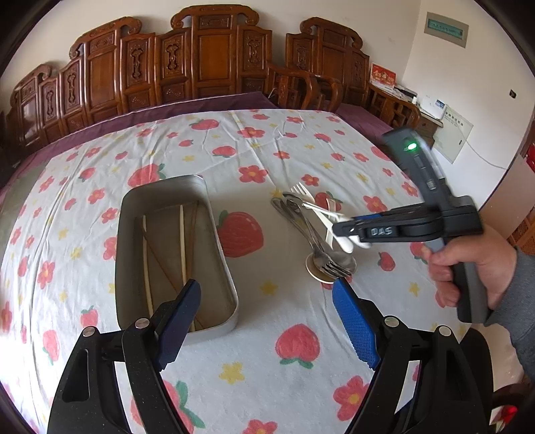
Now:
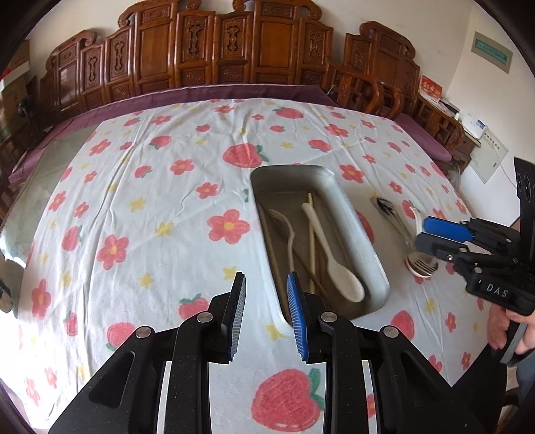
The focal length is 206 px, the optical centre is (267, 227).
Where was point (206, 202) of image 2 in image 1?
[106, 226]
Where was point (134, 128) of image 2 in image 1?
[72, 162]
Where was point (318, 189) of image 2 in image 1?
[201, 198]
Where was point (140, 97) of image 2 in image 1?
[92, 127]
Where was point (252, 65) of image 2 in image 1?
[193, 81]
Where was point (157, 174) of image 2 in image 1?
[79, 205]
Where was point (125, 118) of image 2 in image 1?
[68, 152]
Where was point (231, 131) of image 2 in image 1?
[142, 154]
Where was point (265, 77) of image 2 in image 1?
[206, 91]
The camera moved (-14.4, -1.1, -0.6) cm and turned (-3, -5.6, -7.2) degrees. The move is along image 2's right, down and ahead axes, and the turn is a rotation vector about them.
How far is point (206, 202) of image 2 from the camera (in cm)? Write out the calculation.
In image 1: (106, 226)
Lens distortion: too large to triangulate
Estimated depth ≈ 29.1 cm
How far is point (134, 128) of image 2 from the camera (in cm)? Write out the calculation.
In image 1: (72, 162)
Lens distortion: too large to triangulate
Estimated depth ≈ 41.0 cm
